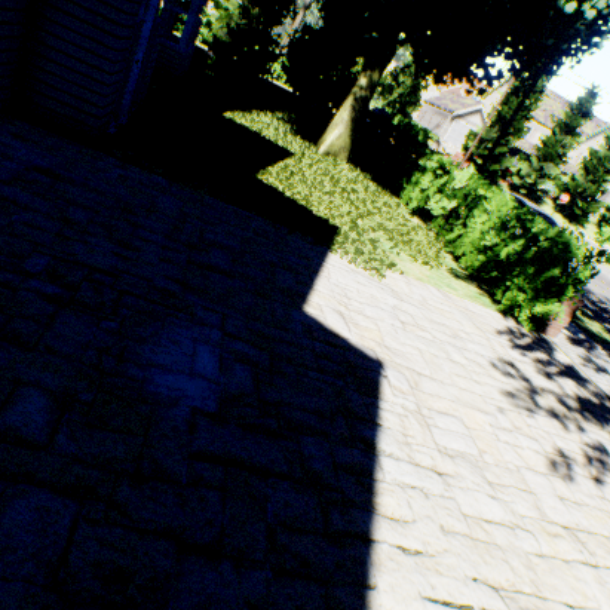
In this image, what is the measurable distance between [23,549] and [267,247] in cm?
506

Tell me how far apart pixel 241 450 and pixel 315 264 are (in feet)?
13.5

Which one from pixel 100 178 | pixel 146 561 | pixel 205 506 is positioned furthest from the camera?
pixel 100 178

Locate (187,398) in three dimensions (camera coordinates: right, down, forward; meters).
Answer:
(-0.86, 0.68, 3.45)

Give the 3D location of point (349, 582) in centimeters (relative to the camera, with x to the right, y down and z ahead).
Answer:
(26, 162, 278)

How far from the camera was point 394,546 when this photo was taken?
316 cm

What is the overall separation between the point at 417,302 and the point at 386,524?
4780 millimetres

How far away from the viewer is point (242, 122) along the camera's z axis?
14.6m

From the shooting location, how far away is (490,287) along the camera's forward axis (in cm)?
991

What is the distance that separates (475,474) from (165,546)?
292 cm

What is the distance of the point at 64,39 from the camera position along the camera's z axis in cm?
656

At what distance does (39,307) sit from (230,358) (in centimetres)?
155

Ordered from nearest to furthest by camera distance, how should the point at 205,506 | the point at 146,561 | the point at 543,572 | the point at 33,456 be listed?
the point at 146,561
the point at 33,456
the point at 205,506
the point at 543,572

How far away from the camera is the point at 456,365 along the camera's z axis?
6168 mm

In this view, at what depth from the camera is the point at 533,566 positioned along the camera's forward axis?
11.9ft

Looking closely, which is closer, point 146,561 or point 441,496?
point 146,561

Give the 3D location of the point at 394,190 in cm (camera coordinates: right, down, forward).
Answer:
(311, -402, 1681)

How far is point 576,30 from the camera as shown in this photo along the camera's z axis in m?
12.9

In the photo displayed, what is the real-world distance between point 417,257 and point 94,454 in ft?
27.5

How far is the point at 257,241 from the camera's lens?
6.76 meters

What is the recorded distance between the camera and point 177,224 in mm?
5985

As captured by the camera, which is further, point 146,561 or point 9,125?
point 9,125

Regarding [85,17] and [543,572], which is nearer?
[543,572]
